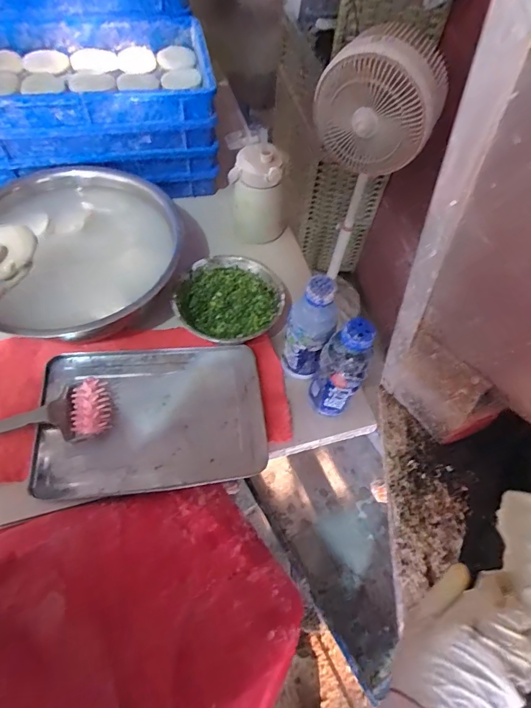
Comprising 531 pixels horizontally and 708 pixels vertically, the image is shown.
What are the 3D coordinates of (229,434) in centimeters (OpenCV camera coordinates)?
(-5.5, 12.5, 60.6)

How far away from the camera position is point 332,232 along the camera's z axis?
1.498 m

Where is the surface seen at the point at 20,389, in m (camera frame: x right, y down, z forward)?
(-0.406, 0.058, 0.646)

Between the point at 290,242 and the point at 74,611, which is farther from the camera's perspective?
the point at 290,242

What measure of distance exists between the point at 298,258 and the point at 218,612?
67.6 centimetres

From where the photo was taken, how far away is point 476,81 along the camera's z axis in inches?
8.62

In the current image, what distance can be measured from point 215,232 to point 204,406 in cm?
43.1

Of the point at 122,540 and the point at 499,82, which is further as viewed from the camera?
the point at 122,540

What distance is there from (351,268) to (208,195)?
37.35 inches

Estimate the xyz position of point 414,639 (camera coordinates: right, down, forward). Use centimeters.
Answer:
(12.4, 23.8, 32.5)

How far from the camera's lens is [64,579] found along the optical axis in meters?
0.466

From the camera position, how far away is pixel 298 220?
148.2 cm

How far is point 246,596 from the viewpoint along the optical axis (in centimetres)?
53.4

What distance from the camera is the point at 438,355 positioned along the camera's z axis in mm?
417

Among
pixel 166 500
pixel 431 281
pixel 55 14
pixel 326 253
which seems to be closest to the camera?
pixel 431 281

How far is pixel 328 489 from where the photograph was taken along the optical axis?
85.5 cm

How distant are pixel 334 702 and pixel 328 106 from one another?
4.881ft

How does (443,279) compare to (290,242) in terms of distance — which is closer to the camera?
(443,279)

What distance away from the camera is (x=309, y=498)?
845 millimetres

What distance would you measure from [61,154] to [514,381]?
84.2cm

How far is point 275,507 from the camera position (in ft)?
2.706

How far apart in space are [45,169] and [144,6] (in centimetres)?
42.0

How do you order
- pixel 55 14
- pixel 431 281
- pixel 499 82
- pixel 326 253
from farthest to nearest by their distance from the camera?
pixel 326 253 > pixel 55 14 > pixel 431 281 > pixel 499 82
